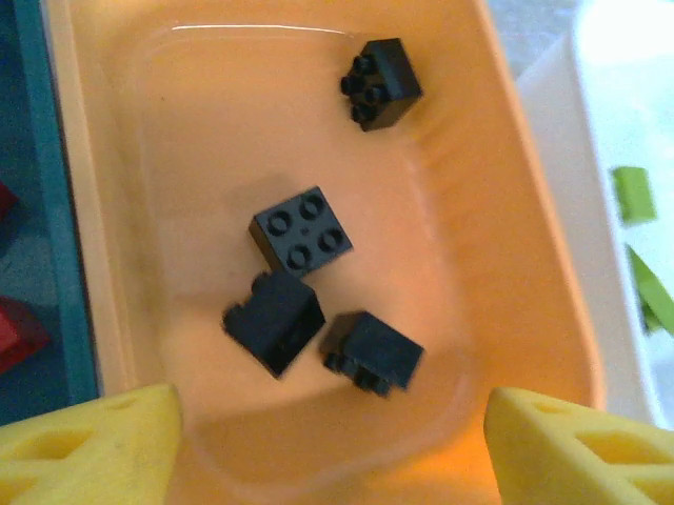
1. I'd like the distance from the camera to the orange plastic tray @ (211, 126).
~18.9 centimetres
2. i need the depth for the spot at pixel (299, 268)
~16.9 centimetres
3. nearer the camera? the spot at pixel (162, 443) or the spot at pixel (492, 144)
the spot at pixel (162, 443)
4. Can you tell how far the spot at pixel (351, 381) is from the camera?
~18.6 centimetres
5. I need to know which of the spot at pixel (61, 62) and the spot at pixel (235, 259) is farther from the camera.
the spot at pixel (235, 259)
6. What's the z-distance of the spot at pixel (223, 146) from the camera?
~19.0 centimetres
7. How far do you reckon the orange plastic tray @ (211, 126) is from the spot at pixel (492, 144)?
~12.6 centimetres
8. distance the spot at pixel (223, 146) and the spot at pixel (61, 62)
~8.0 centimetres
